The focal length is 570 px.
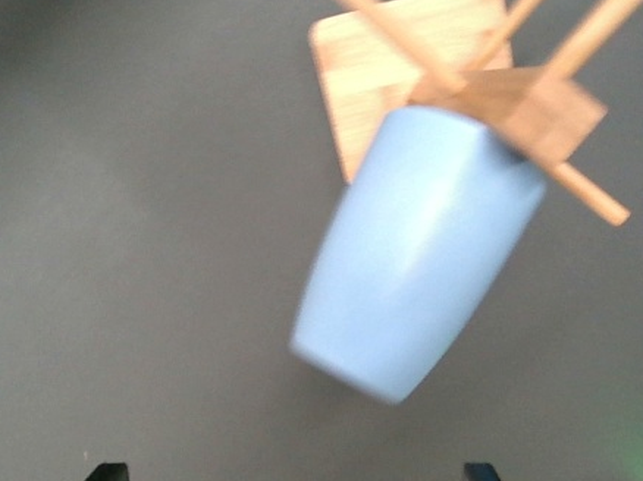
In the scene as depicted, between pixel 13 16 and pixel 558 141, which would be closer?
pixel 558 141

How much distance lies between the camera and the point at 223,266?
0.561 m

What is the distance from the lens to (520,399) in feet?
1.912

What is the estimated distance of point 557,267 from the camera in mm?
545

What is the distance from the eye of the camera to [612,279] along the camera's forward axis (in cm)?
54.4

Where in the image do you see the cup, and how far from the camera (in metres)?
(414, 269), 0.213 metres

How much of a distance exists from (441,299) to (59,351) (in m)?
0.510

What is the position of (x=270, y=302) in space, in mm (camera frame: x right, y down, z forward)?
(-51, 63, 569)

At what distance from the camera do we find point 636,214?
528 mm

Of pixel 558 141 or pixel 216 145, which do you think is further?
pixel 216 145

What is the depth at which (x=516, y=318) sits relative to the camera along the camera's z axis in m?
0.560

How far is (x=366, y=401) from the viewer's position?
593 millimetres

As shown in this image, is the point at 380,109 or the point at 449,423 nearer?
the point at 380,109

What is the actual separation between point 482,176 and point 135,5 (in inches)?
15.95

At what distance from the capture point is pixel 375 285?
216mm

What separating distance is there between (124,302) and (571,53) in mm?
493

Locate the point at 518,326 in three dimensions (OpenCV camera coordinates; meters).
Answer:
(0.197, 0.086, 0.562)

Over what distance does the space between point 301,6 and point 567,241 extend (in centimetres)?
32.2
